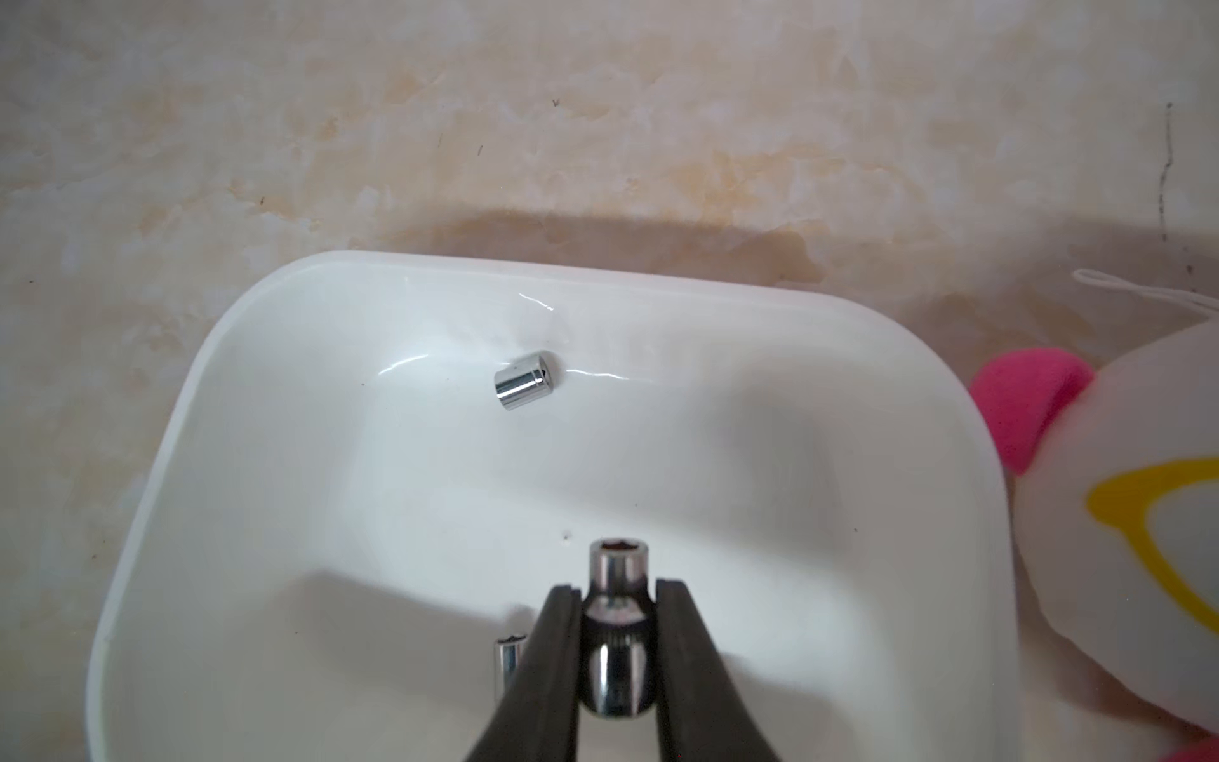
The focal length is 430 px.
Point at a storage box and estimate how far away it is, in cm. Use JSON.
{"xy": [593, 277], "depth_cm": 13.5}
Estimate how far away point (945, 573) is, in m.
0.112
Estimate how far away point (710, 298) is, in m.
0.130
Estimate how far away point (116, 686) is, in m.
0.126
